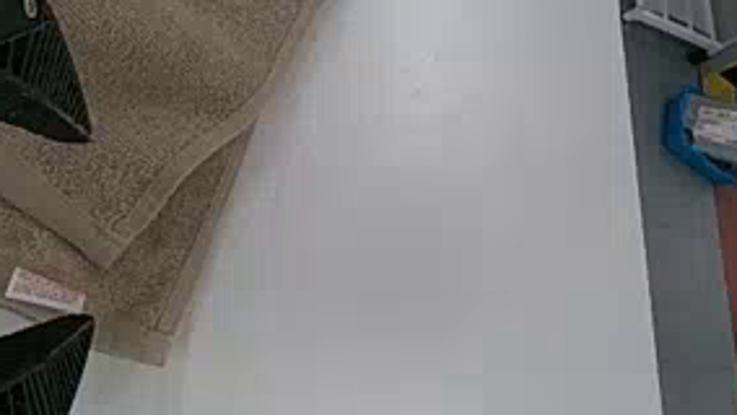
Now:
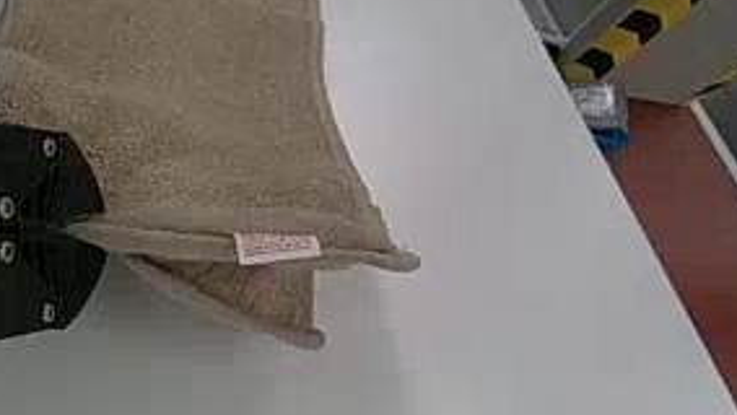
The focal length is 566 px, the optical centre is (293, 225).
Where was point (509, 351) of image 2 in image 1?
out of view
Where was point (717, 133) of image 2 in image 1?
out of view
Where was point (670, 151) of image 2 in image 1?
out of view
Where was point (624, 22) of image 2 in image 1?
out of view
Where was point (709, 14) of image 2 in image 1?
out of view
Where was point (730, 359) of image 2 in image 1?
out of view
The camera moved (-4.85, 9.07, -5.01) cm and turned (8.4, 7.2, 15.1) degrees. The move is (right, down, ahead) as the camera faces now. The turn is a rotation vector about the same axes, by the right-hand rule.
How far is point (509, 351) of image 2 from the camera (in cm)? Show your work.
Match in image 1: out of view, so can't triangulate
Depth by eye: about 32.1 cm
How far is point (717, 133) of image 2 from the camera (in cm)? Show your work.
Match in image 1: out of view, so can't triangulate
Depth by eye: about 258.9 cm
